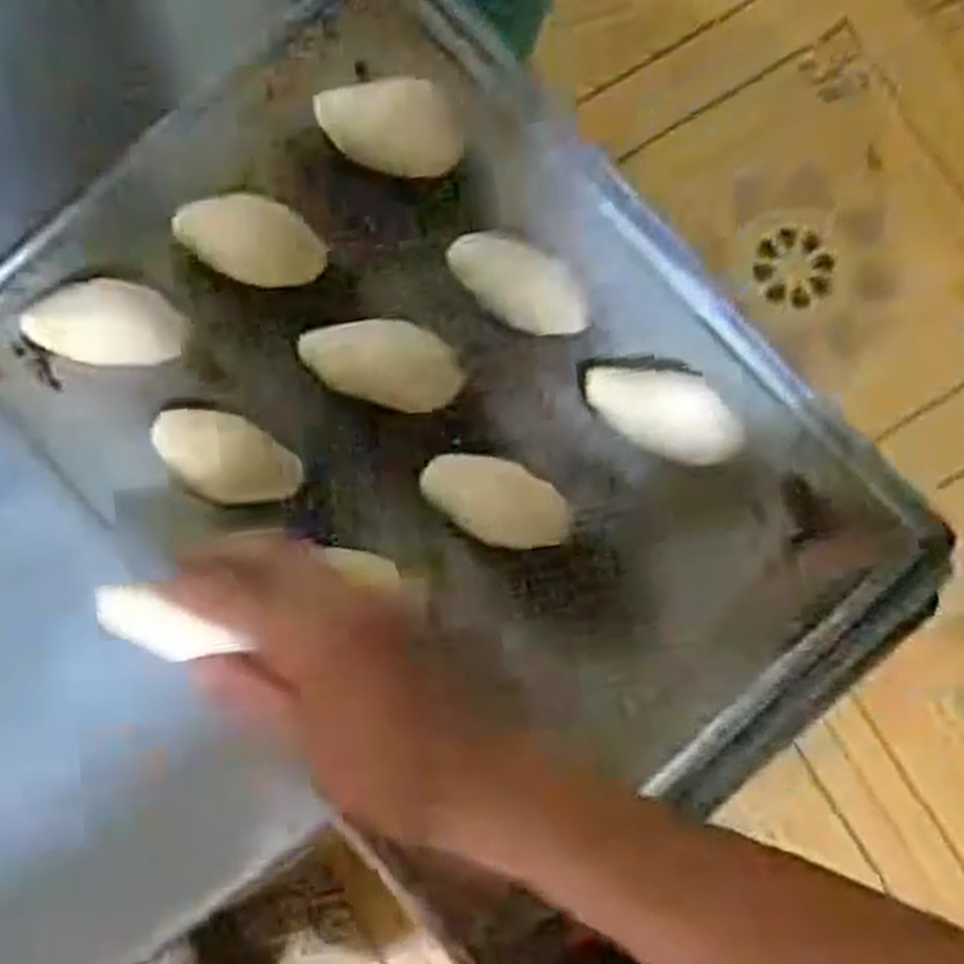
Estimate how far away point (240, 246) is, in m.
0.55
